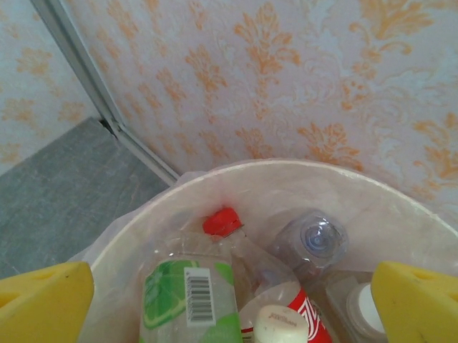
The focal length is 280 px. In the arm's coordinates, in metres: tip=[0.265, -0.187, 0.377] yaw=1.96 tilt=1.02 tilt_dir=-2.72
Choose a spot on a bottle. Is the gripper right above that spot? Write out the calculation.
Bottle: pixel (188, 296)
Going straight down, the gripper lands at: (238, 307)
Offset right in the picture ≈ -0.029 m
Offset up in the picture ≈ 0.004 m
Picture right, in the arm's axes = (cos(yaw), sin(yaw)) = (cos(1.96), sin(1.96)) = (-0.379, 0.925)
Picture up, in the arm's axes = (-sin(yaw), cos(yaw)) = (-0.925, -0.379)
Move = offset right · picture right + offset up · picture up = -0.029 · (-0.379, 0.925) + 0.004 · (-0.925, -0.379) = (0.007, -0.028) m
Goal = tip + move = (0.265, -0.187) + (0.007, -0.028) = (0.272, -0.215) m
Distance to move = √(0.007² + (-0.028)²) = 0.029 m
Lined up (within 0.02 m)? 0.029 ≥ 0.02, so no
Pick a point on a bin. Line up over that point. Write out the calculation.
Bin: pixel (388, 226)
Going straight down, the gripper lands at: (238, 307)
Offset right in the picture ≈ 0.110 m
Offset up in the picture ≈ 0.052 m
Picture right, in the arm's axes = (cos(yaw), sin(yaw)) = (cos(1.96), sin(1.96)) = (-0.379, 0.925)
Picture up, in the arm's axes = (-sin(yaw), cos(yaw)) = (-0.925, -0.379)
Move = offset right · picture right + offset up · picture up = 0.110 · (-0.379, 0.925) + 0.052 · (-0.925, -0.379) = (-0.090, 0.082) m
Goal = tip + move = (0.265, -0.187) + (-0.090, 0.082) = (0.175, -0.105) m
Distance to move = √((-0.090)² + 0.082²) = 0.122 m
Already lined up (within 0.02 m)? 0.122 ≥ 0.02, so no
